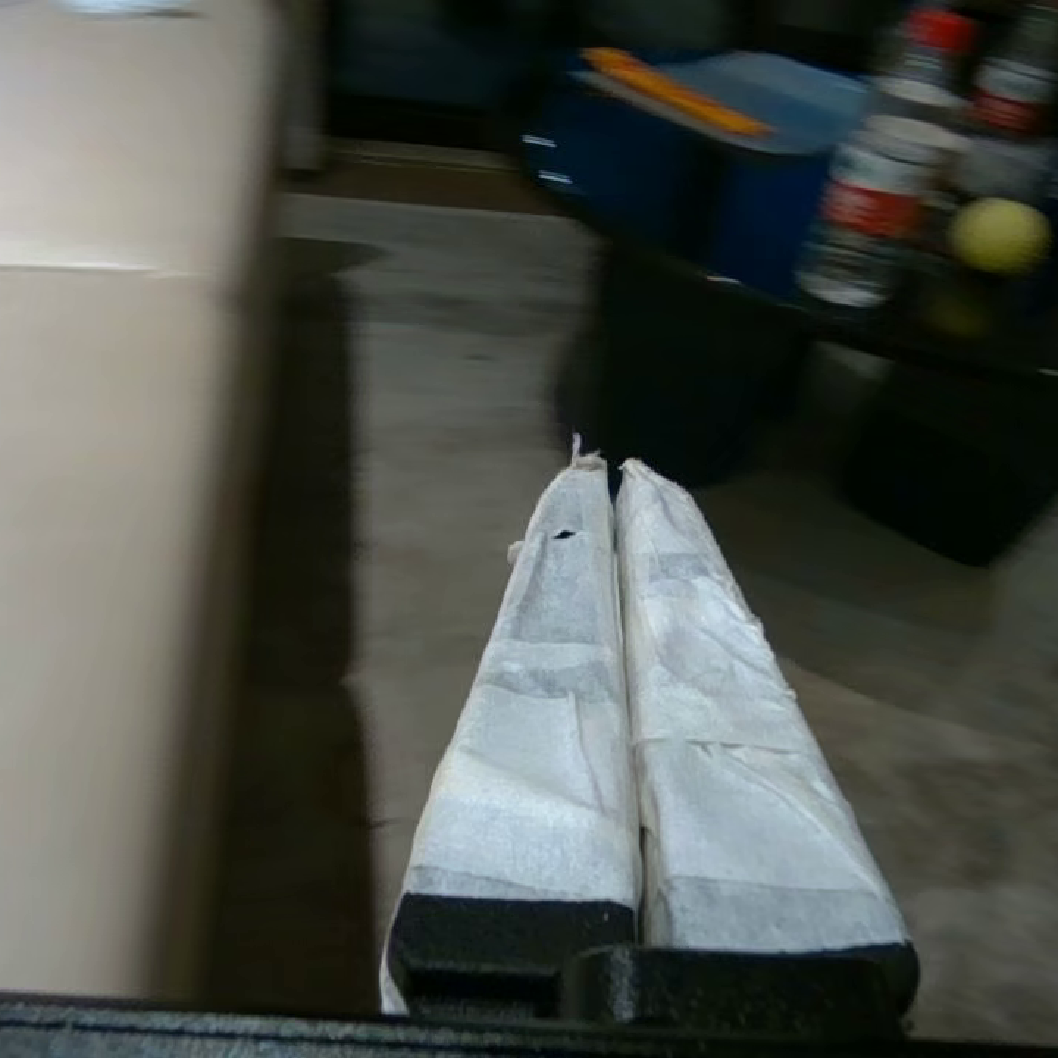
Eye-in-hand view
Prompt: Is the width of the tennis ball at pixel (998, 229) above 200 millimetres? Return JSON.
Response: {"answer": false}

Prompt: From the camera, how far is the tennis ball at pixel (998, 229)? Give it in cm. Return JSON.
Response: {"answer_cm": 84.1}

